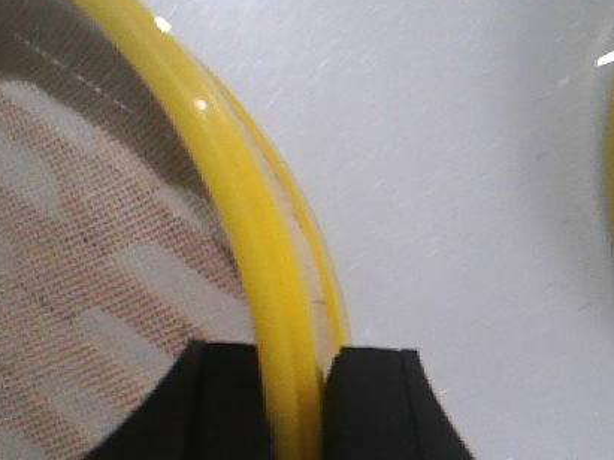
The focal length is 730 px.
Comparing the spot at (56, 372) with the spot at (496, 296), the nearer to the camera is the spot at (56, 372).
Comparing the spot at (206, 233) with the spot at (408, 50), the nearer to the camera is the spot at (206, 233).
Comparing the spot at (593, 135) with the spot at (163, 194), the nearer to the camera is the spot at (163, 194).
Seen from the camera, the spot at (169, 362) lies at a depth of 147 millimetres.
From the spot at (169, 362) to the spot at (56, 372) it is 25 millimetres.
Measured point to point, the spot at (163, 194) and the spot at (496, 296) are 116 millimetres apart.
